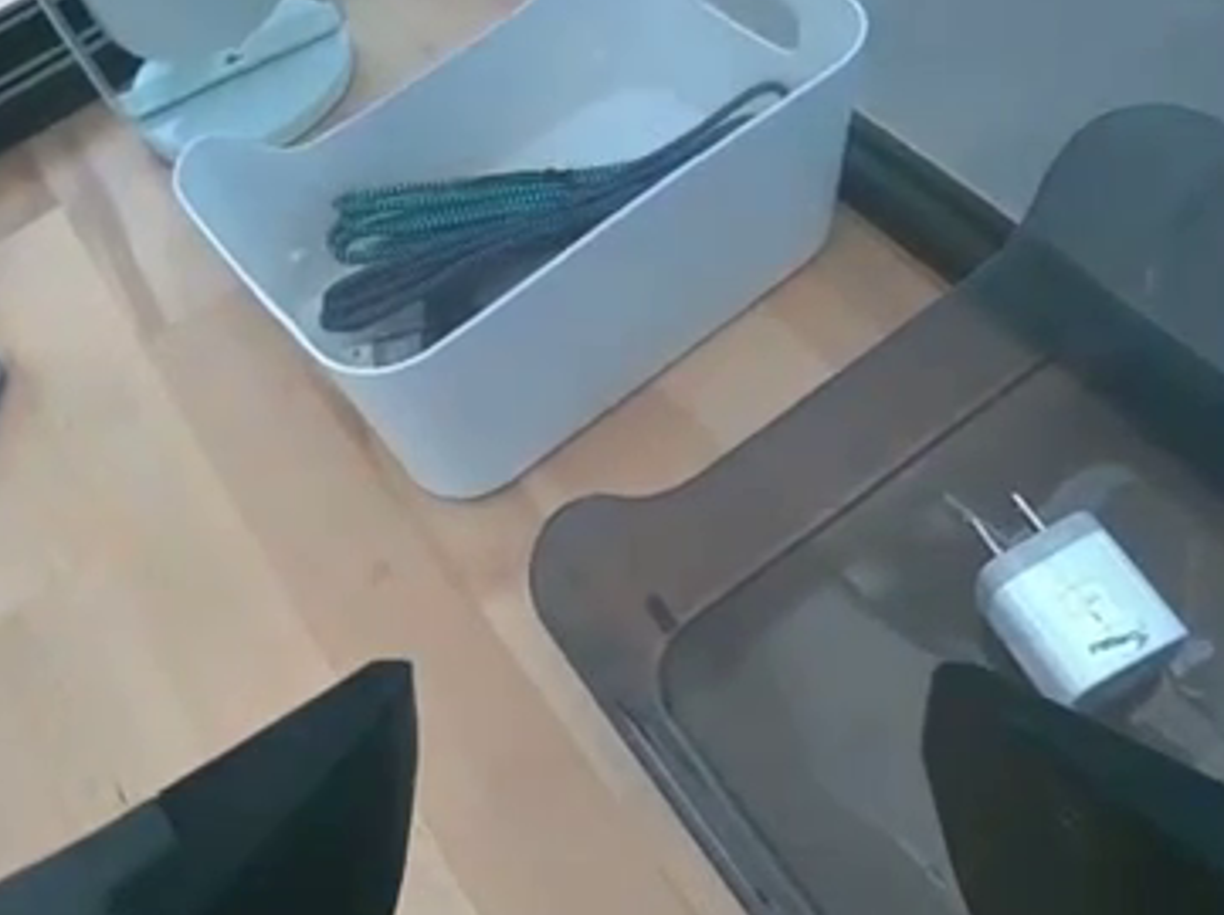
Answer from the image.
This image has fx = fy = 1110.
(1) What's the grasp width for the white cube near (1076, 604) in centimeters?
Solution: Approx. 3.7 cm
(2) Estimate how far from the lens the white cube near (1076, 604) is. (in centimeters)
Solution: Approx. 27.0 cm
